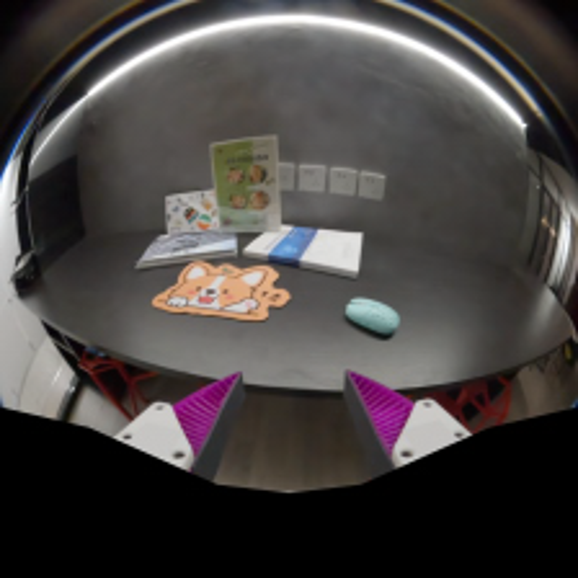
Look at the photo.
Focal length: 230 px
Please verify whether the lens is less than 70 cm from the orange animal-shaped mouse mat located at column 223, row 292. Answer in JSON.

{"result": true}

Please verify whether the lens is less than 100 cm from the dark table located at column 388, row 272. Answer in JSON.

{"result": true}

Please verify whether the lens is less than 100 cm from the smaller book located at column 187, row 249. Answer in JSON.

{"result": true}

Please verify whether the lens is less than 20 cm from the small pale teal mouse located at column 375, row 316. Answer in JSON.

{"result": false}

